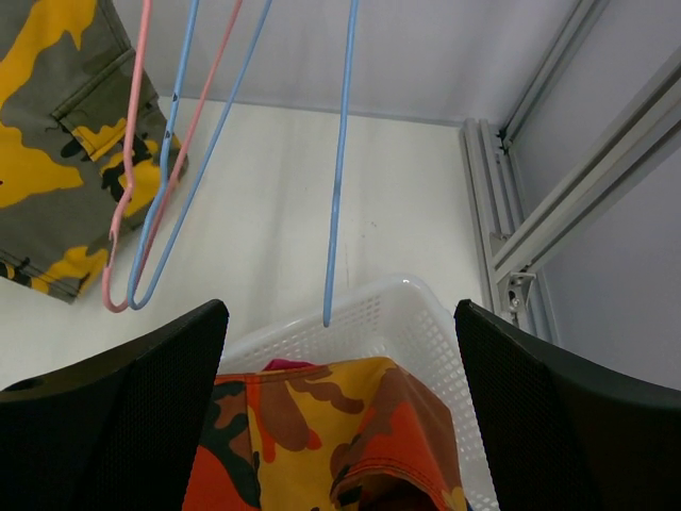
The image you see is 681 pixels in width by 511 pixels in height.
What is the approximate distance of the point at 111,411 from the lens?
3.05 inches

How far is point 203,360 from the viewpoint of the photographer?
127 millimetres

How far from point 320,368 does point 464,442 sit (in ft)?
0.61

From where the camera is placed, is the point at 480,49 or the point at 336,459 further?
the point at 480,49

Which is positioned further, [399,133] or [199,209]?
[399,133]

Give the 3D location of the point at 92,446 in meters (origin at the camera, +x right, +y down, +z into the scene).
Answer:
(-0.044, 0.033, 0.072)

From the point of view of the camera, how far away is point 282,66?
2.240 ft

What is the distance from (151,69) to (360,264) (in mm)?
483

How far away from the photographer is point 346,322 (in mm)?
475

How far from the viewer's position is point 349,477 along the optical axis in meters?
0.26

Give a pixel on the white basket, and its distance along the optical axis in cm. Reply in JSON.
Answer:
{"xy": [427, 309], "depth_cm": 46.8}

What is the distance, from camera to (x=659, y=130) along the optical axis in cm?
31.6

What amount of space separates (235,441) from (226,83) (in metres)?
0.59

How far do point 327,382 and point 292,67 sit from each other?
0.52 metres

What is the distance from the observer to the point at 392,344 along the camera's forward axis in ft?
1.75

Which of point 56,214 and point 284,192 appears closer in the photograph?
point 56,214

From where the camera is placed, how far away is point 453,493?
290 mm

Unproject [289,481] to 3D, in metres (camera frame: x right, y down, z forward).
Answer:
(-0.046, 0.185, 0.343)
